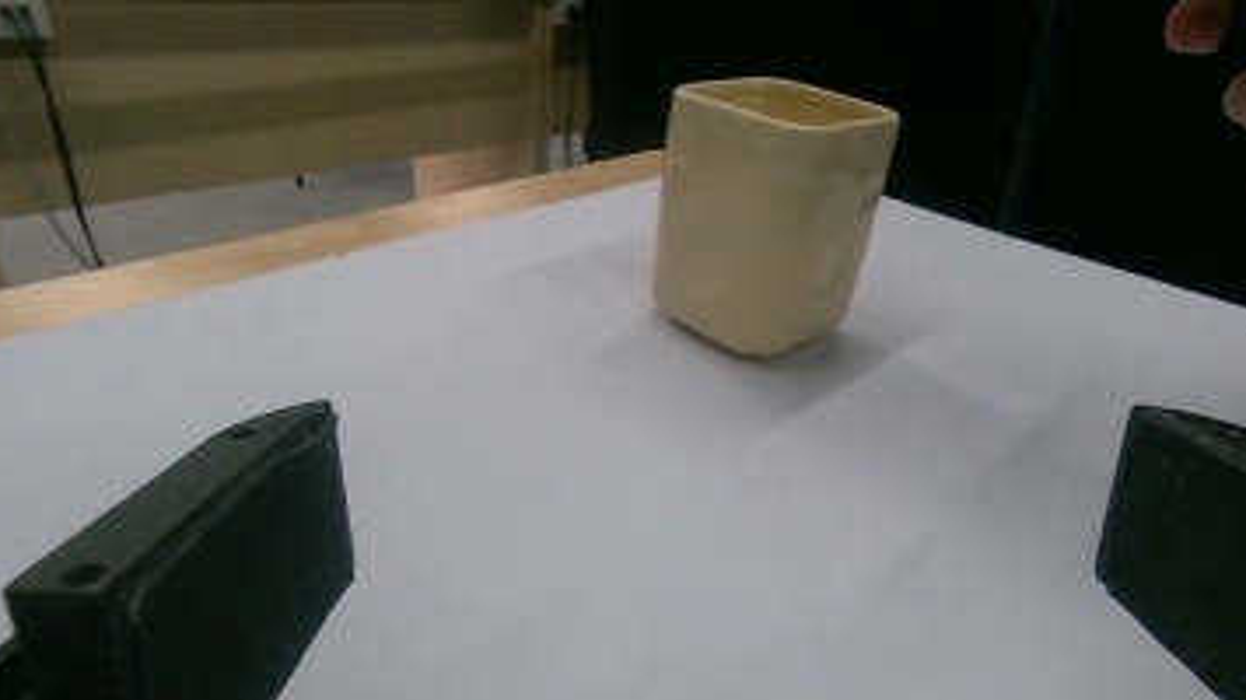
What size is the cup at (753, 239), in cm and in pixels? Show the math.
True size ≈ 13.8 cm
Endpoints: (726, 347), (793, 82)
Apparent size = √((793 − 726)² + (347 − 82)²) = 273 px
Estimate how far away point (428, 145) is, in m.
1.742
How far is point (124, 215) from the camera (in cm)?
211.4
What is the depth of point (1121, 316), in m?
0.454
